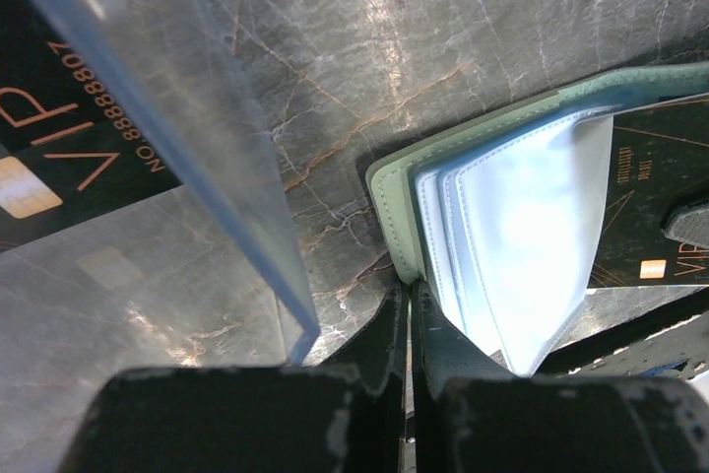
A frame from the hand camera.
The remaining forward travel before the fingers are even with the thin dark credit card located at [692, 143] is 19 millimeters.
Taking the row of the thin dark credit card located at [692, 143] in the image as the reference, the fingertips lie below it.
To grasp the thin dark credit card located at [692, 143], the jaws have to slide right.
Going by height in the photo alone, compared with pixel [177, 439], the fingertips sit higher.
